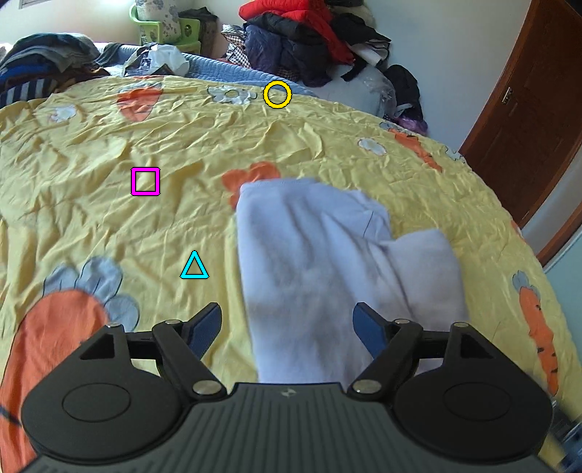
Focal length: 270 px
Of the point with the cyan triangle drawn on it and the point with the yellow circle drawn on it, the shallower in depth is the point with the cyan triangle drawn on it.
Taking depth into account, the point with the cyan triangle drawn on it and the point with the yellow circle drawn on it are 47.4 centimetres apart.
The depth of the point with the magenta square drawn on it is 25.6 centimetres.
